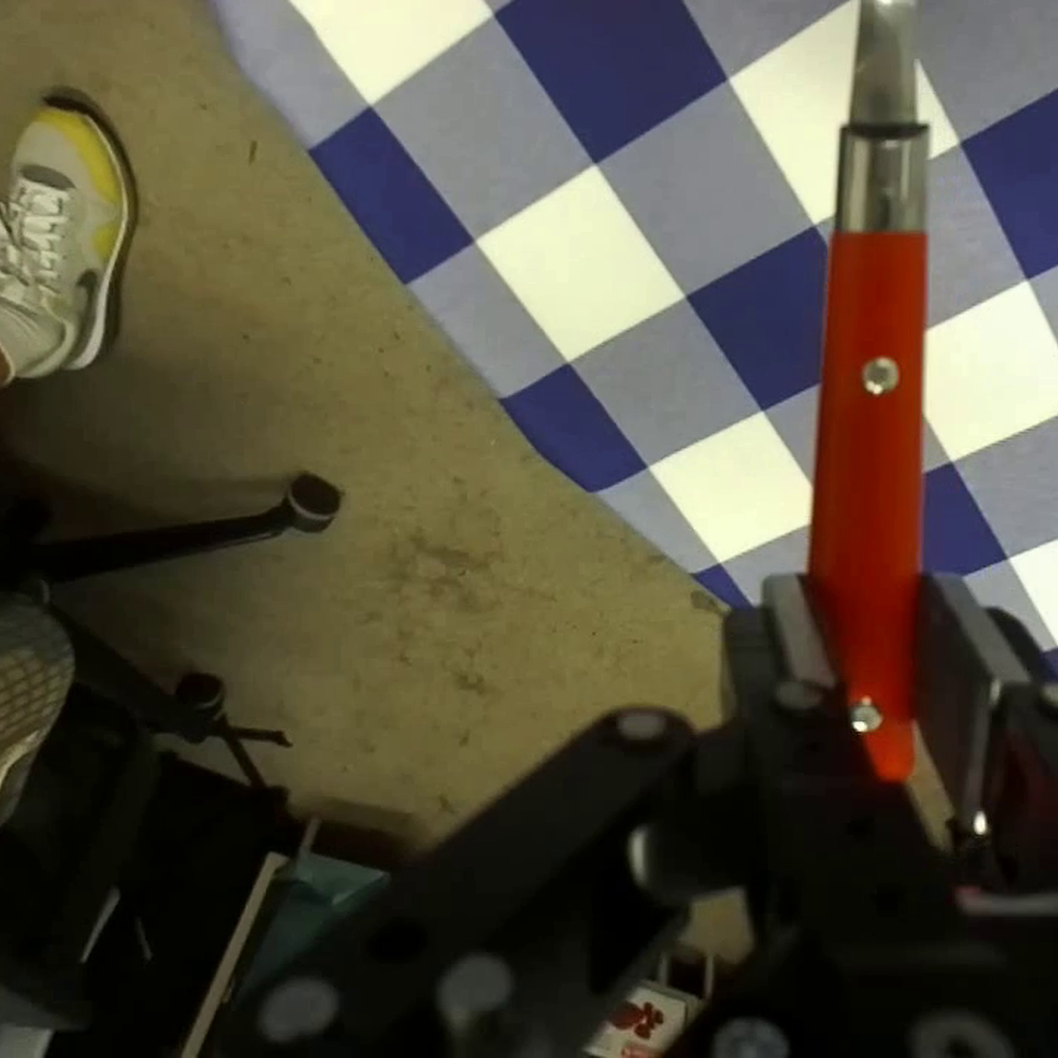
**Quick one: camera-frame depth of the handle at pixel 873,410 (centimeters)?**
15.5 centimetres

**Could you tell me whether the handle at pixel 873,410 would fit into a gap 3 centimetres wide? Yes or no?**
yes

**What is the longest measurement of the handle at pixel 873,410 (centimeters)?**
6.8 centimetres

